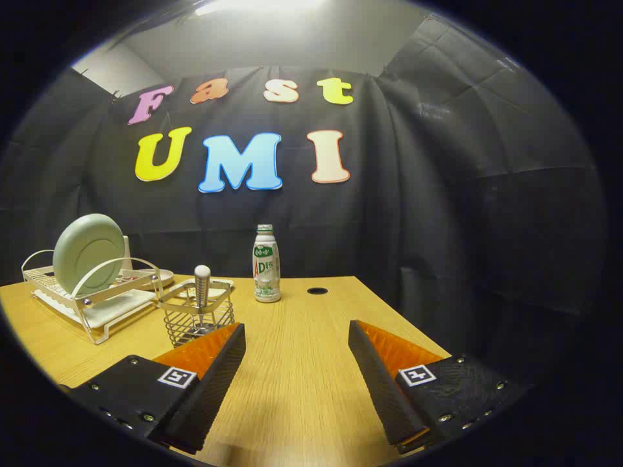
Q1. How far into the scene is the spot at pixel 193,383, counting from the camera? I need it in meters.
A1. Maybe 0.055 meters.

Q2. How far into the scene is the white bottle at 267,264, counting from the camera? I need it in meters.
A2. Maybe 0.459 meters.

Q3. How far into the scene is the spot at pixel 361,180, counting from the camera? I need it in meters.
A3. Maybe 0.880 meters.

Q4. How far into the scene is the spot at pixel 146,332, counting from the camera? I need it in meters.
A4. Maybe 0.244 meters.

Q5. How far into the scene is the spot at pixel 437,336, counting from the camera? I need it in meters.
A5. Maybe 0.605 meters.

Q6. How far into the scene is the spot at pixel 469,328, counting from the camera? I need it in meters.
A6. Maybe 0.489 meters.

